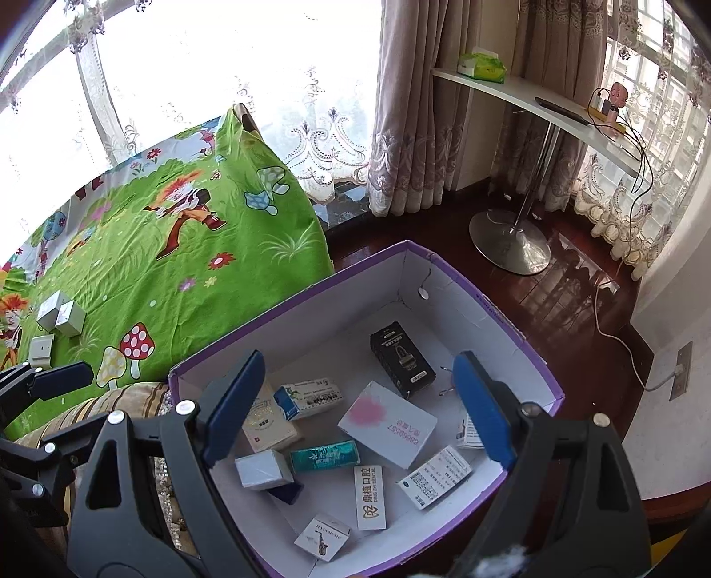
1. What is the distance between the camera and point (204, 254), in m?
0.32 m
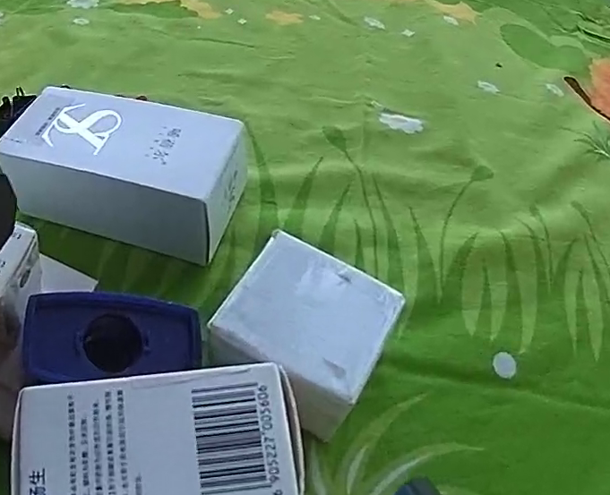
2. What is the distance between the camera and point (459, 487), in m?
0.16 m
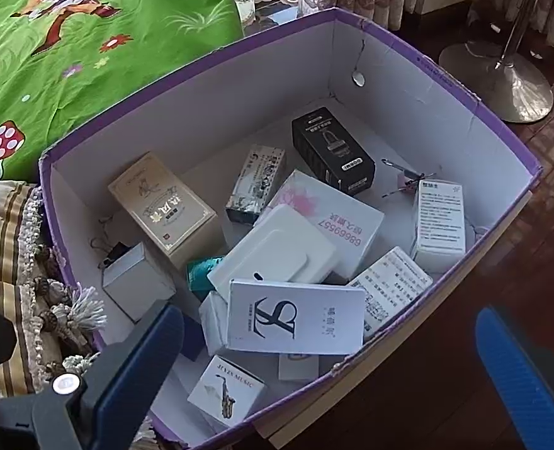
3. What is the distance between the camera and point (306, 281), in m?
0.27 m
